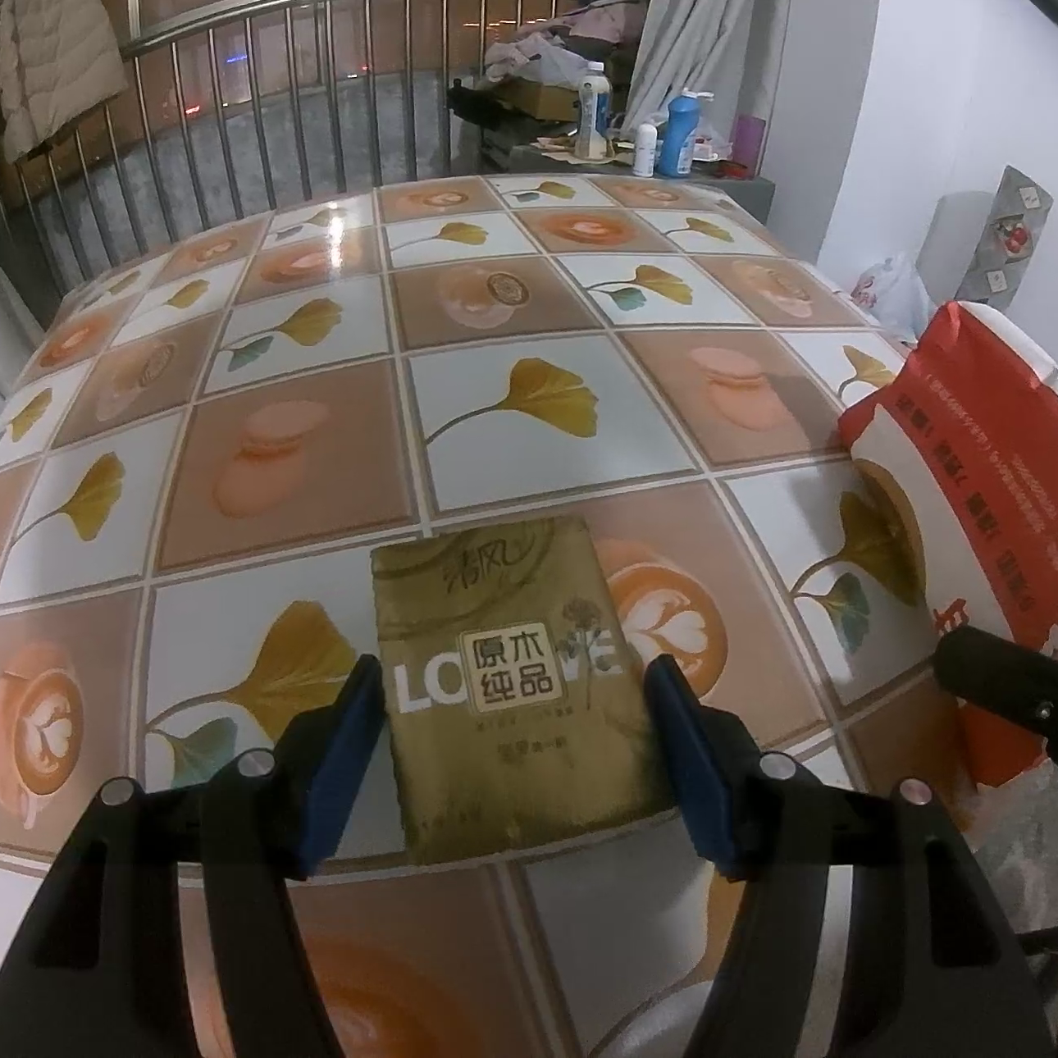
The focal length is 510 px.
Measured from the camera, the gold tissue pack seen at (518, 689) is 9.6 centimetres away.
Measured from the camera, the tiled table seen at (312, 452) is 17.0 centimetres away.
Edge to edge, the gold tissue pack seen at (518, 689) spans 5.2 centimetres.
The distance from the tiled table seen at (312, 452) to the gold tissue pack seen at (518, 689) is 12.0 centimetres.
